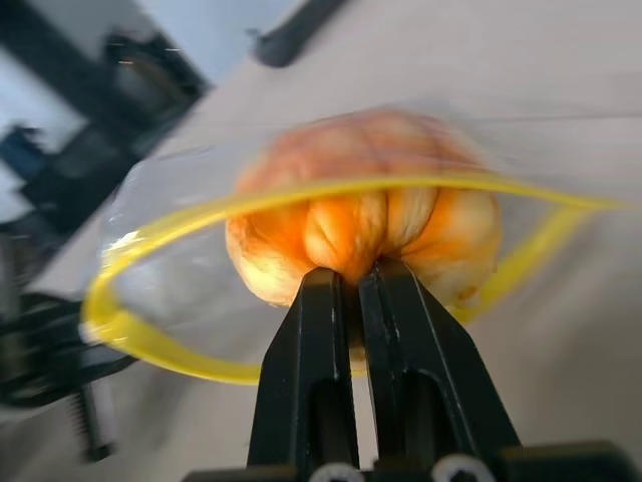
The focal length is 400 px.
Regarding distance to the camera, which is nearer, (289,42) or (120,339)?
(120,339)

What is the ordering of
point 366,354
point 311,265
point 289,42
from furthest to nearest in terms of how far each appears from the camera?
point 289,42
point 311,265
point 366,354

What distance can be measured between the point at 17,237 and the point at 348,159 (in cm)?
16.8

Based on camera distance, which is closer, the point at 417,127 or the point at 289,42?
the point at 417,127

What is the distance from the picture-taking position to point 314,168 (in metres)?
0.10

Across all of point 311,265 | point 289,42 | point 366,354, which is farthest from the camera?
point 289,42

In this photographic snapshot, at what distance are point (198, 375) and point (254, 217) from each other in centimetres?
5.8

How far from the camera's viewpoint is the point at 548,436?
0.12 m

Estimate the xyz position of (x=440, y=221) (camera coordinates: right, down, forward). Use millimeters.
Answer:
(30, -4, 94)

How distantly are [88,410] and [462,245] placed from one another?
0.608 ft

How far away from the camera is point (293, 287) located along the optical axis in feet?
0.31

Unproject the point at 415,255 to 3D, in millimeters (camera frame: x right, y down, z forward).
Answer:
(24, 4, 96)

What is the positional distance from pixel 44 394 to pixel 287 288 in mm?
153

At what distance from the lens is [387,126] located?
0.11m

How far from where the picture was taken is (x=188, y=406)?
0.697ft

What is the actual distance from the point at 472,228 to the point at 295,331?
51 millimetres

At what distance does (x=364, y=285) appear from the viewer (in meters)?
0.08

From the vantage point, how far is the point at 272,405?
61 millimetres

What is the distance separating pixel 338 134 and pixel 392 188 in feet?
0.09

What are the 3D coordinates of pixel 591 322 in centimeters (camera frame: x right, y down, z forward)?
(9.1, 2.8, 13.0)

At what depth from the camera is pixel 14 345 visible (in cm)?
16.4

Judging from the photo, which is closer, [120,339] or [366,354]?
[366,354]

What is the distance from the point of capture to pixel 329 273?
0.09 m
